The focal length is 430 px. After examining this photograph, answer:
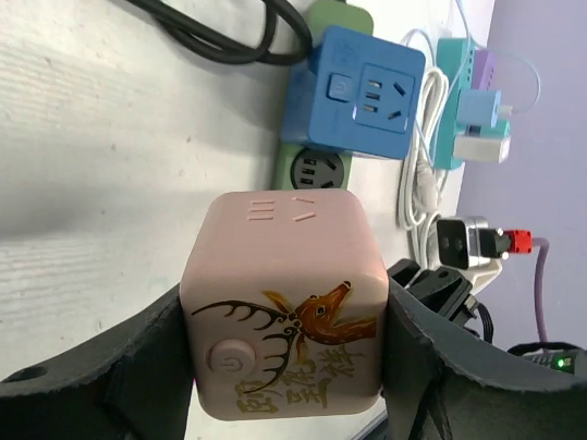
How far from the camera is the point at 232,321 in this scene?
0.11 m

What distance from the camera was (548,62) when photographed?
0.65 metres

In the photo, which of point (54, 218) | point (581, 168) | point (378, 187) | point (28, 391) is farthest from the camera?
point (581, 168)

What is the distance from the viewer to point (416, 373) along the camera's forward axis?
0.307 feet

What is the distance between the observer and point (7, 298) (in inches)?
7.08

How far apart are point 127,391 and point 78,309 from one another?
13.9 centimetres

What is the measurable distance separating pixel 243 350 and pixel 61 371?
4.6cm

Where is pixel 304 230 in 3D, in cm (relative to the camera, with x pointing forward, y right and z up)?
(12.6, 0.3, -0.3)

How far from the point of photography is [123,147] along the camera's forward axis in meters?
0.21

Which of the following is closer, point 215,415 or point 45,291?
point 215,415

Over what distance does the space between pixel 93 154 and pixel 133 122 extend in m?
0.03

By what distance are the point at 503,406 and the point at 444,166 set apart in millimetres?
506

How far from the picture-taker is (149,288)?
23.5cm

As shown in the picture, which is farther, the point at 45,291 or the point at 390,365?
the point at 45,291

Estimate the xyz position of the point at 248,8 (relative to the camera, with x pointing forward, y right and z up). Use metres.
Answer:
(0.250, -0.027, 0.126)

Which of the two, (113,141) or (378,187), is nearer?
(113,141)

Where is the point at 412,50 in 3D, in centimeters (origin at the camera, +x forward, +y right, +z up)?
(23.4, 6.7, 9.6)

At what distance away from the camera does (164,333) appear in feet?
0.35

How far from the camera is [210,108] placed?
0.24 meters

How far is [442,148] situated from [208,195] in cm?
35.7

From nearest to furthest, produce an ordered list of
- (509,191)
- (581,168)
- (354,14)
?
(354,14)
(581,168)
(509,191)

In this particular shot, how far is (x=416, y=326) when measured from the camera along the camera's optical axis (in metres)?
0.10

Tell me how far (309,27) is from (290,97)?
0.150 ft
